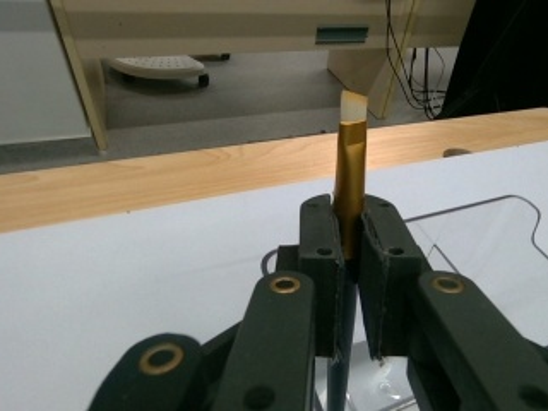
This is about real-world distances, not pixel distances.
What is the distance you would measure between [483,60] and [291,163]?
1218 millimetres

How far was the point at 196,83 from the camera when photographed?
5.790ft

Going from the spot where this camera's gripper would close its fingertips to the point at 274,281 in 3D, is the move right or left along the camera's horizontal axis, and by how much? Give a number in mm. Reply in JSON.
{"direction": "left", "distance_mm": 19}

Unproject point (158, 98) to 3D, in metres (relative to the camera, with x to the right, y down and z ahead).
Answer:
(-0.489, -0.457, 1.633)

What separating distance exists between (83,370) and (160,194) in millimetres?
162

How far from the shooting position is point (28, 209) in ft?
1.014

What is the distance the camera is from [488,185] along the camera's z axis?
0.336 m

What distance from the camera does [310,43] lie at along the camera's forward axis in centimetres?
133.9

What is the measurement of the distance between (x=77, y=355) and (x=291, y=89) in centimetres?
170.1

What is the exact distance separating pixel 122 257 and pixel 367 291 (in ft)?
0.685

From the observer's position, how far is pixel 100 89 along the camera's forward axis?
58.48 inches

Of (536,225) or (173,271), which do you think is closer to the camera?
(173,271)

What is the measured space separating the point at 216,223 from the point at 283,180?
3.78 inches

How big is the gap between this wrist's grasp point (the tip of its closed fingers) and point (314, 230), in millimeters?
25

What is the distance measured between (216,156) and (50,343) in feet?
0.712

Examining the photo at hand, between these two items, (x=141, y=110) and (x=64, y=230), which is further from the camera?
(x=141, y=110)

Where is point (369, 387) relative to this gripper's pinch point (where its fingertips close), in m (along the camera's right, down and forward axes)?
(0.030, 0.087, 0.076)

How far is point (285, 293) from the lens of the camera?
69 mm

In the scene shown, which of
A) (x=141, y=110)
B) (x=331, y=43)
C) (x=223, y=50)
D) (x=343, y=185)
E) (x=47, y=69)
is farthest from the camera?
(x=141, y=110)

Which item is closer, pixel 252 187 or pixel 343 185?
pixel 343 185

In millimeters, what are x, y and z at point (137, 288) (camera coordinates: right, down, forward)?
(-84, 52, 240)

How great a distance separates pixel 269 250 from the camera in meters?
0.266

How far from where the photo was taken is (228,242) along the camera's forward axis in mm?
270

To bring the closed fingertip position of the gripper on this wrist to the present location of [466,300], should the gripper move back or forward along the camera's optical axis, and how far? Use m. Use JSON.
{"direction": "back", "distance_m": 0.049}

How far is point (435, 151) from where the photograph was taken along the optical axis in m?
0.409

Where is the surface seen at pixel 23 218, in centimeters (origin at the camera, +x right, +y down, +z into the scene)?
(-19.2, 1.0, 30.3)

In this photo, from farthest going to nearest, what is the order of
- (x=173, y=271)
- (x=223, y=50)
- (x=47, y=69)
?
(x=223, y=50) > (x=47, y=69) > (x=173, y=271)
